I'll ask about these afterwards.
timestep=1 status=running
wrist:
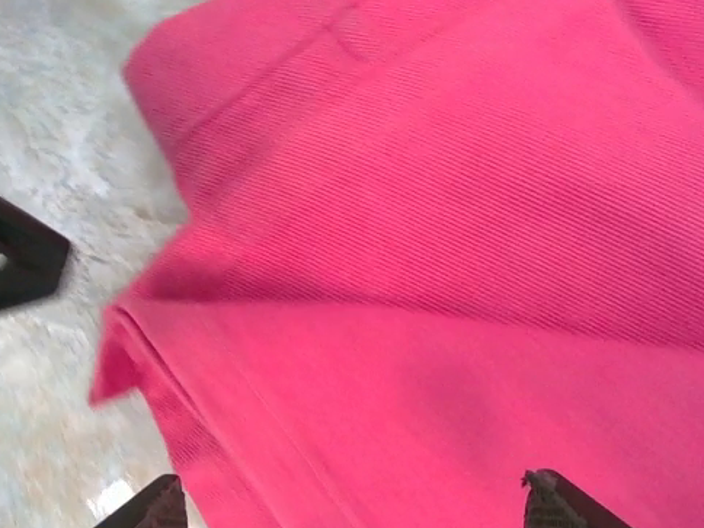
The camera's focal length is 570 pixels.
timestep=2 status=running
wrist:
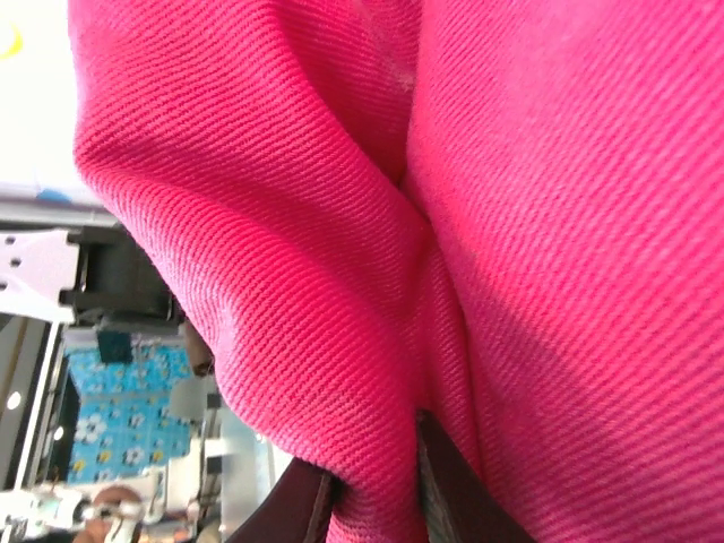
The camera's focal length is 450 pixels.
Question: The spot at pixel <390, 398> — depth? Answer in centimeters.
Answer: 7.6cm.

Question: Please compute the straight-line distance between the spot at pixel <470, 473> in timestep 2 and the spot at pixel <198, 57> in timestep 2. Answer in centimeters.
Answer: 8.5cm.

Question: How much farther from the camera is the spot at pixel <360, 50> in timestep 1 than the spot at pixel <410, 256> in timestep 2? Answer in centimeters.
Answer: 8.6cm.

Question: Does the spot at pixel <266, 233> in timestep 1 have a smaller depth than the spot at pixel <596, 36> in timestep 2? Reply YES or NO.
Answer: NO.

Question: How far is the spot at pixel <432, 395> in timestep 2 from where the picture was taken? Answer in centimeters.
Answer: 9.3cm.

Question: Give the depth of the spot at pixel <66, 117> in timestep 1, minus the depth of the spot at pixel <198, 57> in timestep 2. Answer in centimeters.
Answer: 15.2cm.

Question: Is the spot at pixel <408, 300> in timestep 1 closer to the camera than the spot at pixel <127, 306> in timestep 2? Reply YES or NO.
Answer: YES.

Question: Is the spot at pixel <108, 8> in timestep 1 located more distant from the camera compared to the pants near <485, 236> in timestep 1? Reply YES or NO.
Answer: YES.

